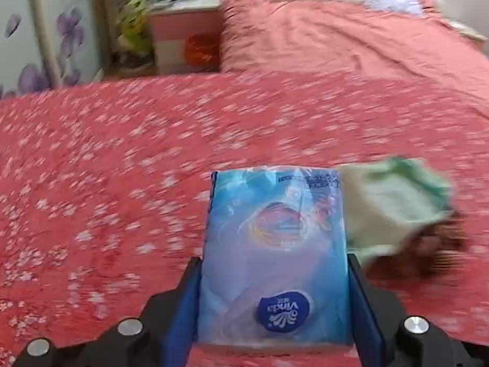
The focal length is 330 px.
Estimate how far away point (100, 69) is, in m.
1.860
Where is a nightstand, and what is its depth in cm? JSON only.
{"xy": [184, 19], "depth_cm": 164.4}
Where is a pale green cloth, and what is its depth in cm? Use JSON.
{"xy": [392, 198], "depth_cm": 20.5}
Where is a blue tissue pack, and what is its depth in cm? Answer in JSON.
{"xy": [275, 284], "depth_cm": 9.5}
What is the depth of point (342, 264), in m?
0.100
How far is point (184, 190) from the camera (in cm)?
25.1
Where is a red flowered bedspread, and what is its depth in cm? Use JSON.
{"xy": [11, 222], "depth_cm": 20.8}
